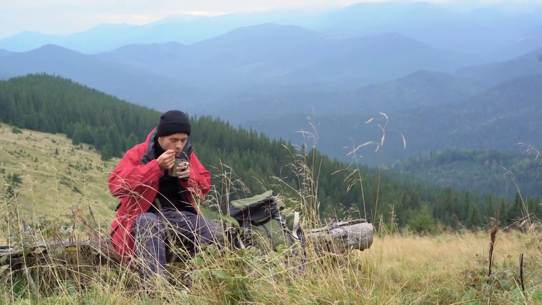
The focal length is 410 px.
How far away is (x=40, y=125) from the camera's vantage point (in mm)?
70562

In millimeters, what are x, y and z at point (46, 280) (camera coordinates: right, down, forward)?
(-1500, 854, 2760)

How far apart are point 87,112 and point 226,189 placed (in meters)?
83.0

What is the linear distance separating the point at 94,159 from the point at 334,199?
3514cm

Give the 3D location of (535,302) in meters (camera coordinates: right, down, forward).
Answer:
(1.27, 0.72, 1.98)

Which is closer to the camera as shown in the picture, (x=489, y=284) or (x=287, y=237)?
(x=489, y=284)

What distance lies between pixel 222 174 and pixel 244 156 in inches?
2397

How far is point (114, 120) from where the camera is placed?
260 feet

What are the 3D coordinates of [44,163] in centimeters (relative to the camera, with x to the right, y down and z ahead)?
(-175, 8, 319)

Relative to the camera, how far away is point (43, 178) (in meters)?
33.7

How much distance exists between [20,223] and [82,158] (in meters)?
60.5

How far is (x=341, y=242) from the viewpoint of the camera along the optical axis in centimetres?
317

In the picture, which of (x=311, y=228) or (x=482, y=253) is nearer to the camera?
(x=311, y=228)

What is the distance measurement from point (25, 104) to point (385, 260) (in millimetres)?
79446

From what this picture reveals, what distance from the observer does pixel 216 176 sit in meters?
2.87

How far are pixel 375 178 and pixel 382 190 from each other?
175 ft

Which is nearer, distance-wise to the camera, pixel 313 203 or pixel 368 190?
pixel 313 203

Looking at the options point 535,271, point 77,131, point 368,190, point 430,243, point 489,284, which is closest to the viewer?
point 489,284

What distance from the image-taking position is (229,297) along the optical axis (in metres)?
2.06

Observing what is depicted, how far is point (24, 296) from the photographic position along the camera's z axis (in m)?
2.58

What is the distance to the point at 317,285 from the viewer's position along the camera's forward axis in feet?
6.77

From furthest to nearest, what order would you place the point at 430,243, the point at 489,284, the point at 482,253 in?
1. the point at 430,243
2. the point at 482,253
3. the point at 489,284

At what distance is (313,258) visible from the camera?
92.5 inches
